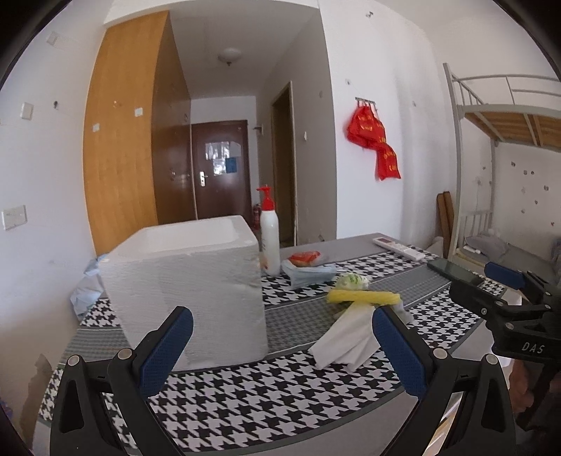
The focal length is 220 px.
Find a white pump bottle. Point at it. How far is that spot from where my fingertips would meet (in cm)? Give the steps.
Where the fingertips would meet: at (281, 300), depth ≈ 13.1 cm
White pump bottle: at (269, 235), depth ≈ 46.2 cm
Forward = object depth − fingertip depth = 46.2 − 13.1 = 33.1 cm
Right of the fingertips ≈ -2.7 cm
Down from the fingertips ≈ -5.3 cm
Distance = √(forward² + right² + down²) = √(33.1² + (-2.7)² + (-5.3)²) = 33.6 cm
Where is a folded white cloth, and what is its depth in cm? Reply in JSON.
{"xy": [345, 342], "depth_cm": 25.3}
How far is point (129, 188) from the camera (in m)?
1.147
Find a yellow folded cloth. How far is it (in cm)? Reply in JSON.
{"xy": [363, 297], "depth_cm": 29.5}
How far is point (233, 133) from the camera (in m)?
3.461
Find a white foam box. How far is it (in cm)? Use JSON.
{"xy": [189, 281], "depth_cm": 19.4}
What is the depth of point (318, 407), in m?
0.181
